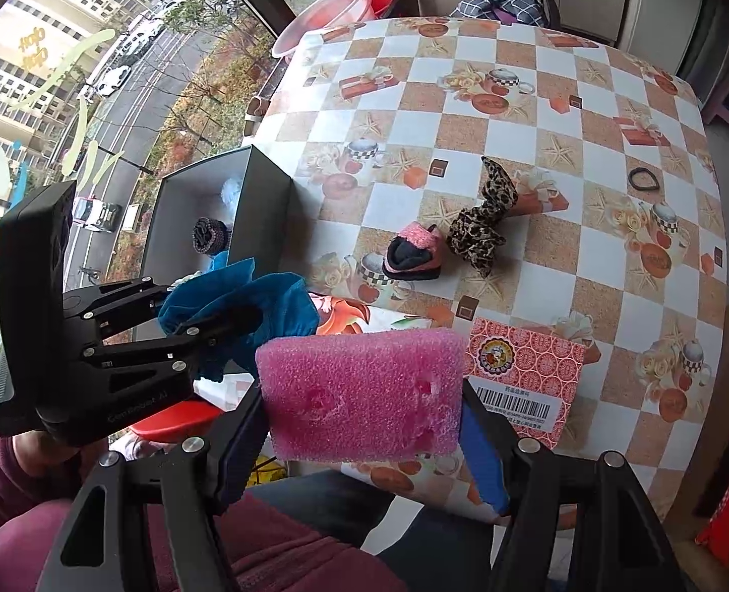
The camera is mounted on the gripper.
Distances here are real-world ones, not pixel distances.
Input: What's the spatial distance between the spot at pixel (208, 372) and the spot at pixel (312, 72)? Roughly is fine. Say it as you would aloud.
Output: Fifty-four centimetres
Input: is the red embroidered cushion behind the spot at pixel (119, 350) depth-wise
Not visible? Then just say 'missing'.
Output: missing
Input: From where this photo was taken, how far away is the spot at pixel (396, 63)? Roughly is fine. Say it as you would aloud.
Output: Forty centimetres
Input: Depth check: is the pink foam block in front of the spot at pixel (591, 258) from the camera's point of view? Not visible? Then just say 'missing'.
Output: Yes
